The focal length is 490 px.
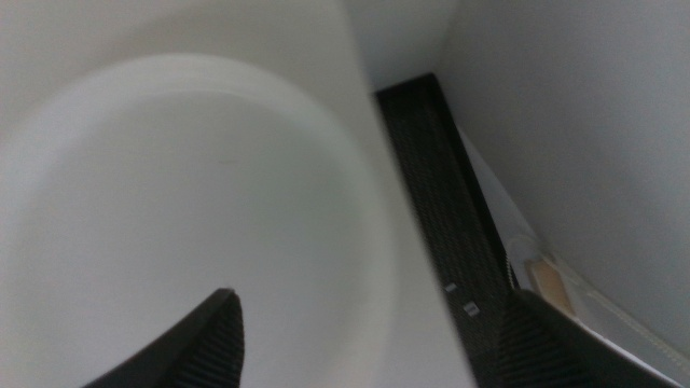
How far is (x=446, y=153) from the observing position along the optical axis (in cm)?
84.3

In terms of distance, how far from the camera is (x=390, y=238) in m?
0.210

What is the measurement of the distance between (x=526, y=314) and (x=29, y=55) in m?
0.242

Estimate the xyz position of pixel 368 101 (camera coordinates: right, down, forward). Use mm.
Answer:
(13, -42, 216)

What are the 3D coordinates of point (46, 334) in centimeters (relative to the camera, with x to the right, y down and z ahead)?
(-13.2, 6.3, 22.1)

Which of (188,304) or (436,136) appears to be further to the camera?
(436,136)

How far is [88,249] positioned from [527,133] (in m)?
0.410

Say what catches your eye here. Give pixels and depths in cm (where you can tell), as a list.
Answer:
- dark strip [432, 205]
- white bowl [184, 216]: 21.9 cm

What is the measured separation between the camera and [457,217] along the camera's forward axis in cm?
83.8

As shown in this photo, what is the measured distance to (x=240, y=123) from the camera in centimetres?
21.9

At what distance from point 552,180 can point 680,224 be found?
0.176m

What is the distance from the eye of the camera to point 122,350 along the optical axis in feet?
0.713

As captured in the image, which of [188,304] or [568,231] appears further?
[568,231]

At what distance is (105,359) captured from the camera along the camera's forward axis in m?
0.218

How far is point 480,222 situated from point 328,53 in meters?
0.658

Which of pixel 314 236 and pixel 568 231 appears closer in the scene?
pixel 314 236

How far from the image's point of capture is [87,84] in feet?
0.741

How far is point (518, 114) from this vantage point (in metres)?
0.495
